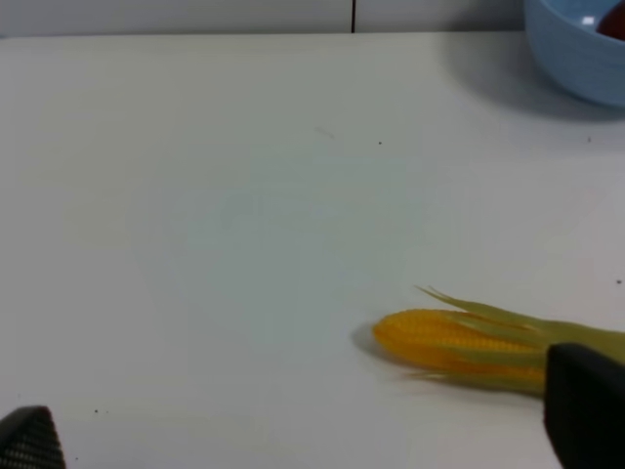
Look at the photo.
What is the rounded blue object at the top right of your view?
It is a blue bowl, only partly in view.
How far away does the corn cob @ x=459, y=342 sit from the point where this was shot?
0.394 m
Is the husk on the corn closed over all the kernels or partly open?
Partly open
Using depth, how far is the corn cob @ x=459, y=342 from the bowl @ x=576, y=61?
0.312 m
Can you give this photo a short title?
Corn on a White Table
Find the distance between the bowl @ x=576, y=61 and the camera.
0.547 m
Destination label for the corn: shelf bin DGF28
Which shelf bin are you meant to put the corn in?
DGF28
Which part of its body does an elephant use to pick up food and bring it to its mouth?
Its trunk
